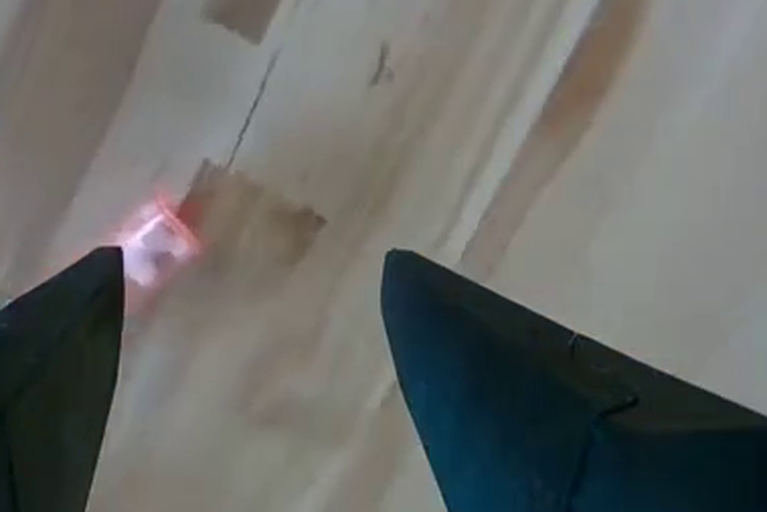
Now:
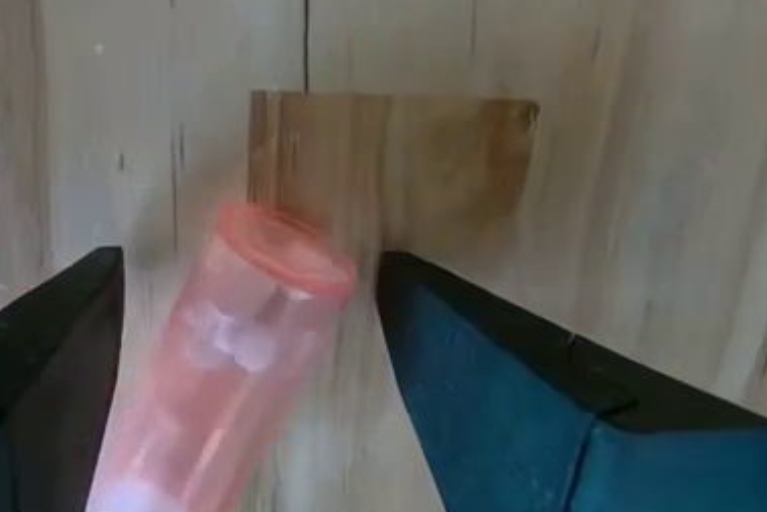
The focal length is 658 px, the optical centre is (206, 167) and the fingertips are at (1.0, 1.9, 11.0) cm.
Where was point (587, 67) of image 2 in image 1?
[351, 212]
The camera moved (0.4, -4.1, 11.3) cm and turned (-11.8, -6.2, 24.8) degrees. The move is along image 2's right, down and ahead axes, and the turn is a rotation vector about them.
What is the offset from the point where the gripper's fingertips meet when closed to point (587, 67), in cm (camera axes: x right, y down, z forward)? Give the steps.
Same point in image 1: (351, 212)
Lens distortion: small
Without the rotation = (351, 212) rotated by (11.8, 6.2, -24.8) degrees = (405, -5)
Parallax in x = 405 - 587 = -182 px
Pixels from centre = 405 - 206 = 199 px
Depth = (focal length · move right - pixels from centre · move ahead) / parallax = (658 · 0.4 - 199 · 11.3) / (-182) = (263.2 - 2248.7) / (-182) = -1985.5 / (-182) = 10.9 cm
Right of the camera = (x - centre x) · depth / focal length = (587 - 206) · 10.9 / 658 = 6.3 cm
Down from the camera = (y - centre y) · depth / focal length = (67 - 167) · 10.9 / 658 = -1.7 cm
From the fingertips = (right, down, depth) - fingertips = (6.3, -1.7, 10.9) - (1.0, 1.9, 11.0) = (5.3, -3.6, -0.1) cm
Between the fingers? no
